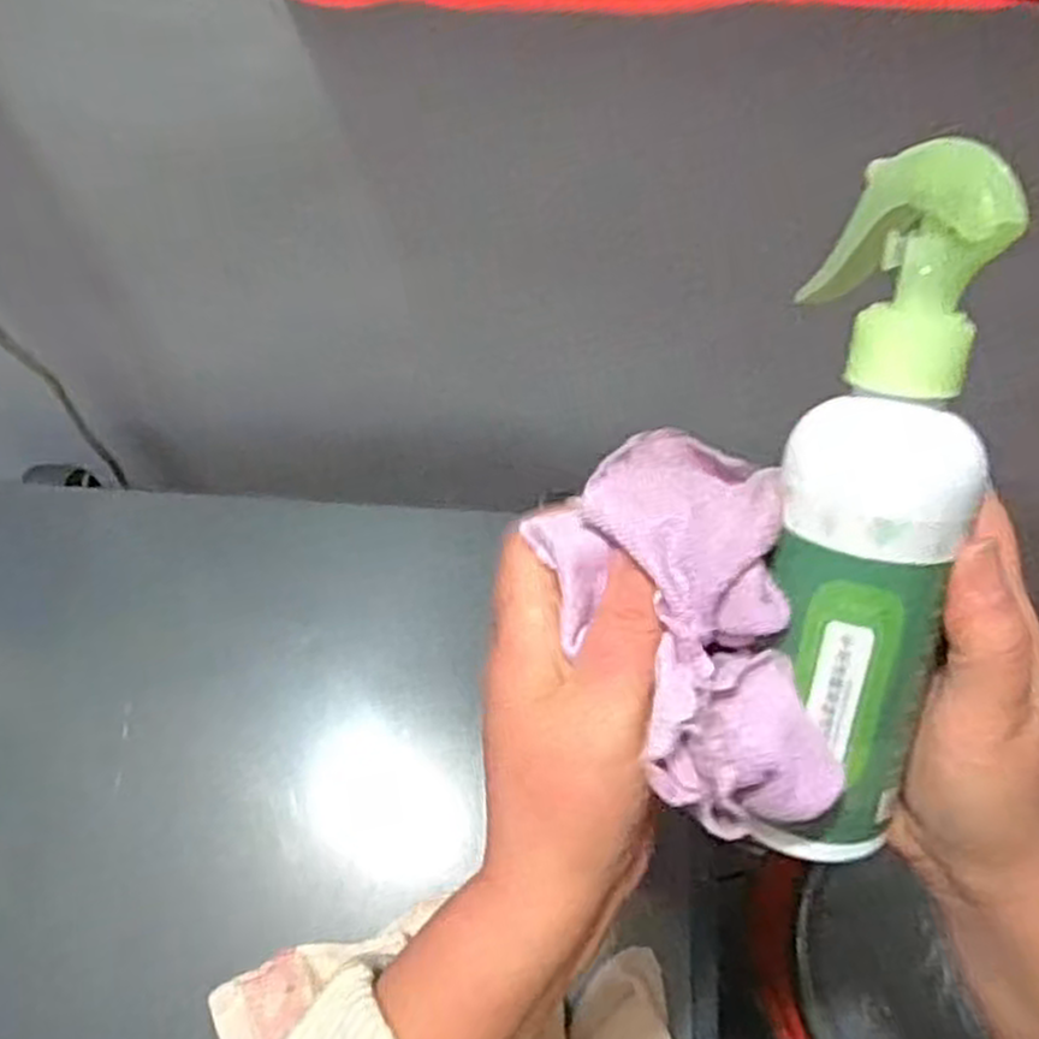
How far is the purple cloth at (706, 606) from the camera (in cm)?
29.0
